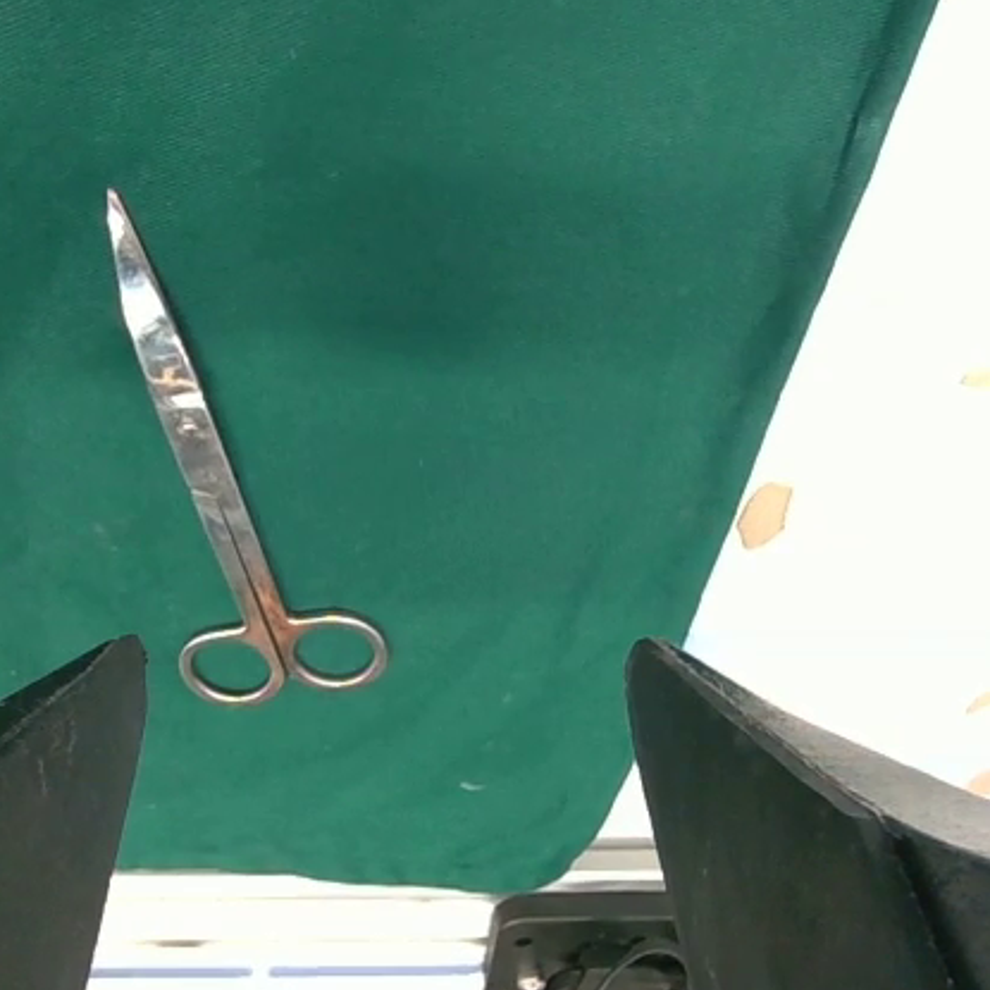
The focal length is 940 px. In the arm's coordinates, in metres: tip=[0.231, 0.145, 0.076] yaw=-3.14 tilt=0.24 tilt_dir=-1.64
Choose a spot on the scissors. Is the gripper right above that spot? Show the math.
Scissors: at (208, 463)
Going straight down, the gripper lands at: (382, 447)
Error right in the picture ≈ -0.038 m
Error up in the picture ≈ -0.003 m
Picture right, in the arm's axes = (cos(yaw), sin(yaw)) = (cos(-3.14), sin(-3.14)) = (-1.000, -0.002)
Picture up, in the arm's axes = (-sin(yaw), cos(yaw)) = (0.002, -1.000)
Move = error right × picture right + error up × picture up = -0.038 × (-1.000, -0.002) + (-0.003) × (0.002, -1.000) = (0.038, 0.003) m
Goal = tip + move = (0.231, 0.145) + (0.038, 0.003) = (0.269, 0.148) m
Length of the move = √(0.038² + 0.003²) = 0.038 m
Lined up (within 0.02 m)? 0.038 ≥ 0.02, so no
